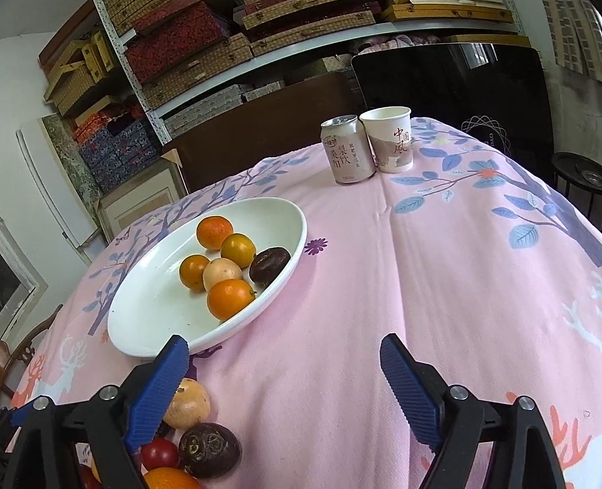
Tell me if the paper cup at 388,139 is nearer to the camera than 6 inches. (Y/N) N
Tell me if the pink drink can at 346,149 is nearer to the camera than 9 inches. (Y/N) N
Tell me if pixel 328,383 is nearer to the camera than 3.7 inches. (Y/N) N
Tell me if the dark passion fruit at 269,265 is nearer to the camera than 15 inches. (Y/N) Y
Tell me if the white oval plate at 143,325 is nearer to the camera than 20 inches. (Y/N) Y
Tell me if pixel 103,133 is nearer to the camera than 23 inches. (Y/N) N
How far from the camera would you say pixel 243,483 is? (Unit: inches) 4
